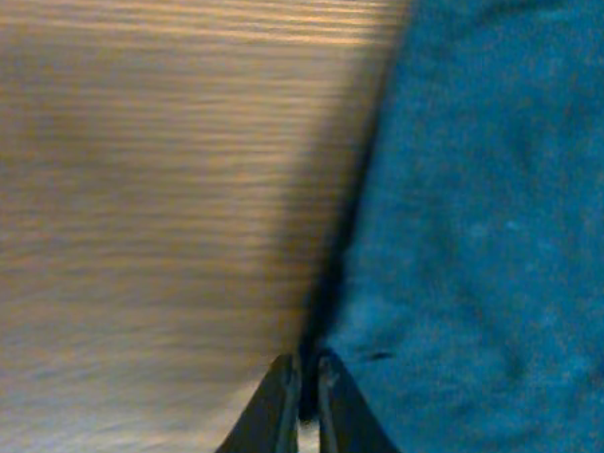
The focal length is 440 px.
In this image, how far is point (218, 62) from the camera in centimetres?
11.4

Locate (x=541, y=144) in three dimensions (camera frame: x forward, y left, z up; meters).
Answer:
(0.117, -0.066, 0.023)

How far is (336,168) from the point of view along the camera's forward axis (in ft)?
0.378

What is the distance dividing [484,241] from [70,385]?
11.0cm

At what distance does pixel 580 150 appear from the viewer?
11.8 cm

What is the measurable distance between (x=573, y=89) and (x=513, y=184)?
0.110 feet

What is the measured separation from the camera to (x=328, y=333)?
0.361ft

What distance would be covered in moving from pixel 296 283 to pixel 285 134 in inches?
1.53

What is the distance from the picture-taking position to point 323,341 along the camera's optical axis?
11.0 cm

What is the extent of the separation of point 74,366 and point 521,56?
0.467ft

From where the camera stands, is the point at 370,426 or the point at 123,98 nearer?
the point at 370,426

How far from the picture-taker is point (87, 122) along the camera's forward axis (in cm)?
11.1

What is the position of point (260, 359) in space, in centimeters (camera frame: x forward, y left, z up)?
(11.1, 1.0, -3.4)

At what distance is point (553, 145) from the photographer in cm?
11.8

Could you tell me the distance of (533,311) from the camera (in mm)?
114

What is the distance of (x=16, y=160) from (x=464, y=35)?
121 mm

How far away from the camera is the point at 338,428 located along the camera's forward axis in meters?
0.063

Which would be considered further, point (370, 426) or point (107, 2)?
point (107, 2)

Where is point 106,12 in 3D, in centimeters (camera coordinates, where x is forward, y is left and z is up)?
(11.3, 5.1, 5.6)
